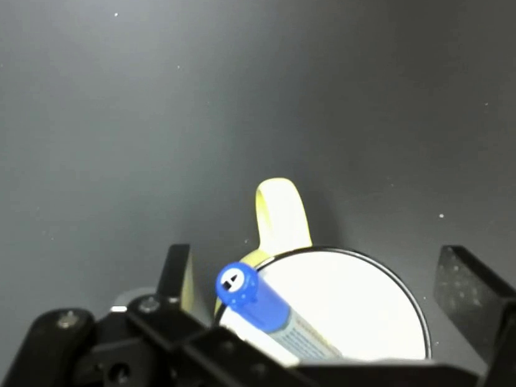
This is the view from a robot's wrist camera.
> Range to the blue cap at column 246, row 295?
0.17 metres
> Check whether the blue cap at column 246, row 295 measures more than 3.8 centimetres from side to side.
Nope
